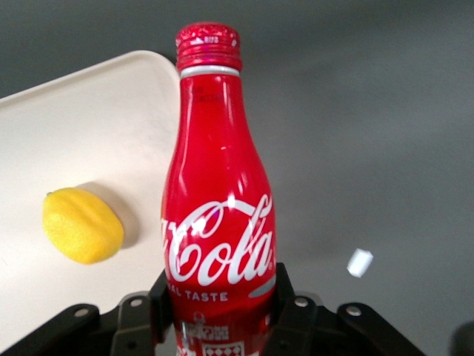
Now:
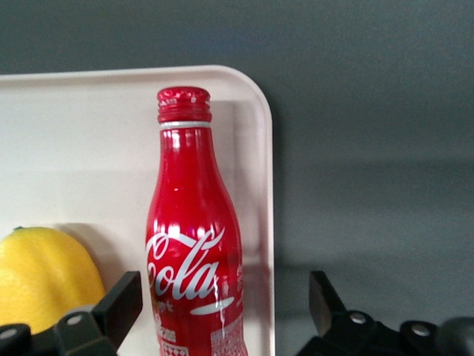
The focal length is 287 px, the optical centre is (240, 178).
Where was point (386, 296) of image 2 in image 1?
[290, 166]
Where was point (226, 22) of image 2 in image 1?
[129, 17]
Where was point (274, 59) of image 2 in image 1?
[169, 33]
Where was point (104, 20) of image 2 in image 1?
[47, 40]
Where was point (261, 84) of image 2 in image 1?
[166, 53]
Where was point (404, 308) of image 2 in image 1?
[303, 170]
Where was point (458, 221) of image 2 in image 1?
[319, 104]
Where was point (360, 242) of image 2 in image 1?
[263, 137]
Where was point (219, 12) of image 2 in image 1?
[122, 11]
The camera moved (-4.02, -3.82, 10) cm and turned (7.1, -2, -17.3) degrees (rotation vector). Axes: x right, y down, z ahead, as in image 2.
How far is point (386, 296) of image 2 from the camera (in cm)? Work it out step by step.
Match in image 1: (290, 166)
Lens distortion: small
Without the rotation = (290, 166) rotated by (-7.1, 2, 17.3) degrees = (297, 218)
Disparity in x = 297 - 386 = -89 px
Pixels from centre = 297 - 240 = 57 px
Depth = (focal length * move right - pixels from centre * move ahead) / disparity = (287 * (-4.02) - 57 * 10) / (-89) = (-1153.74 - 570) / (-89) = -1723.74 / (-89) = 19.4 cm
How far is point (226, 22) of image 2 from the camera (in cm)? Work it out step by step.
Match in image 1: (129, 17)
Lens distortion: small
Without the rotation = (129, 17) rotated by (-7.1, 2, 17.3) degrees = (191, 40)
Disparity in x = 191 - 226 = -35 px
Pixels from centre = 191 - 240 = -49 px
Depth = (focal length * move right - pixels from centre * move ahead) / disparity = (287 * (-4.02) - (-49) * 10) / (-35) = (-1153.74 - (-490)) / (-35) = -663.74 / (-35) = 19.0 cm
